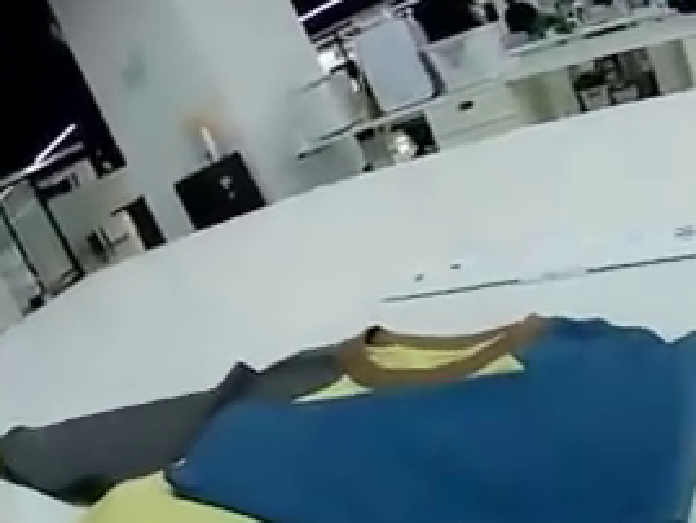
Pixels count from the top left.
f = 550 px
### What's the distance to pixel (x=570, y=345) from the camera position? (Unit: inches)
10.9 in

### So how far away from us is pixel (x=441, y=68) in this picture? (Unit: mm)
2243 mm

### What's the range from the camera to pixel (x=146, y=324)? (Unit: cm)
73.6 cm

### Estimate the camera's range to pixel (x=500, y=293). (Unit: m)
0.388 m

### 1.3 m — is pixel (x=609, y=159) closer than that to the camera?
yes

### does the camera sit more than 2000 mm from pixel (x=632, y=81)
yes

